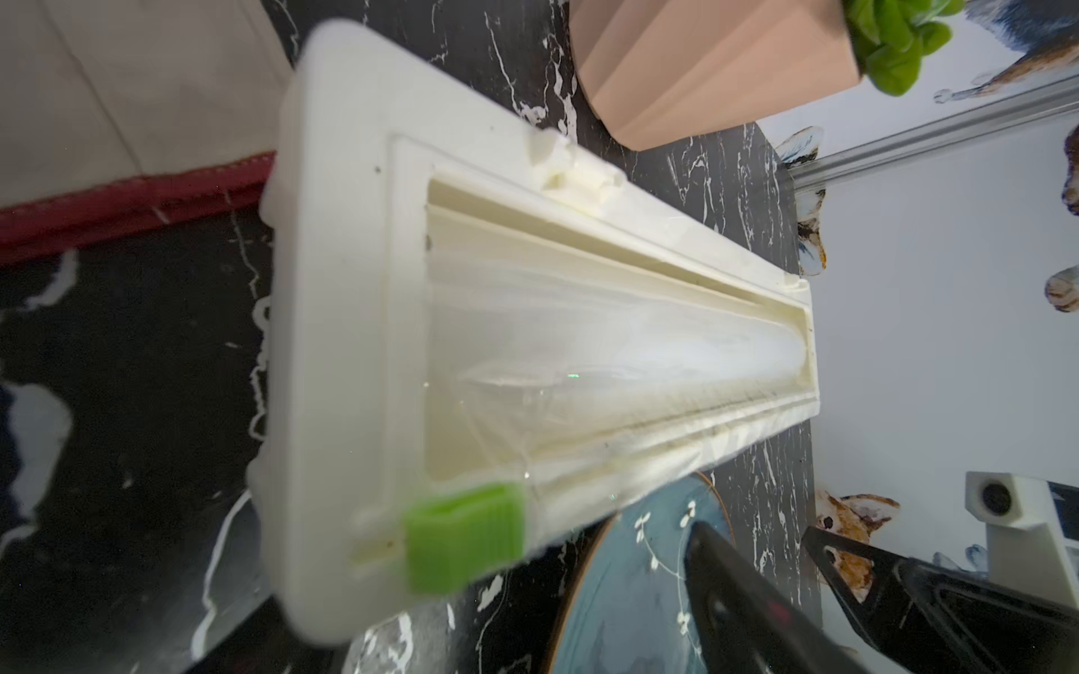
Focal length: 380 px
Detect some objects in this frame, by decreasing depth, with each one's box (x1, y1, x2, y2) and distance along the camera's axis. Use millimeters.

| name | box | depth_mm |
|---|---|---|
| blue plate | [548, 473, 732, 674] | 204 |
| pink plant pot | [569, 0, 860, 150] | 195 |
| green succulent plant | [842, 0, 965, 96] | 141 |

